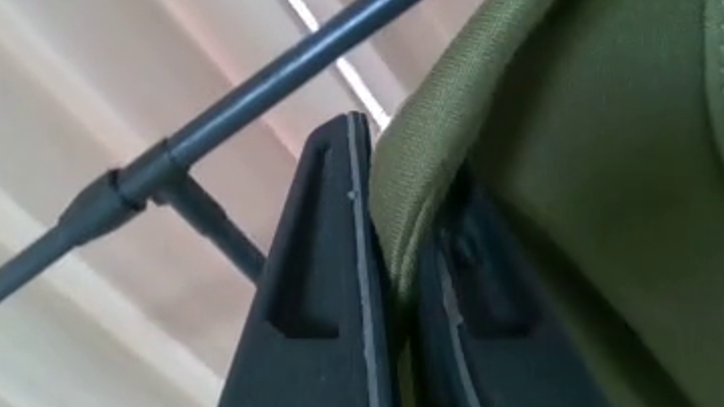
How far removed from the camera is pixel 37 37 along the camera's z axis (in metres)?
0.631

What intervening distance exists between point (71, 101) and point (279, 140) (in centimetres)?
22.9

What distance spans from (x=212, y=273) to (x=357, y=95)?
305mm

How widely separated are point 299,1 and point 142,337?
49.7 centimetres

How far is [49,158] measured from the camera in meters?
0.712

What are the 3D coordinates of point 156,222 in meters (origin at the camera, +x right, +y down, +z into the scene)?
(-0.247, 0.021, 0.774)

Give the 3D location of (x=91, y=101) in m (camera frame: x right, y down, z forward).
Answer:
(-0.287, -0.109, 0.673)

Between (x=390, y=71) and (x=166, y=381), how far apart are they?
0.546 metres

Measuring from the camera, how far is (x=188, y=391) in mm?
926

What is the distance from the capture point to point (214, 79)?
0.705 m

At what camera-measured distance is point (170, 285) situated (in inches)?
32.45

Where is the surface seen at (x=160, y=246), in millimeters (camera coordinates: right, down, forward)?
(-248, 51, 795)

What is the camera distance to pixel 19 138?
69.4cm

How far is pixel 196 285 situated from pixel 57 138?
25.1 centimetres

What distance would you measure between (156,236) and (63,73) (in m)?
0.227

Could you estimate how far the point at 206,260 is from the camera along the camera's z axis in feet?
2.668

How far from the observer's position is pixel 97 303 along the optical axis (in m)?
0.821

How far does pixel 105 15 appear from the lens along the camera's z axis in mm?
637
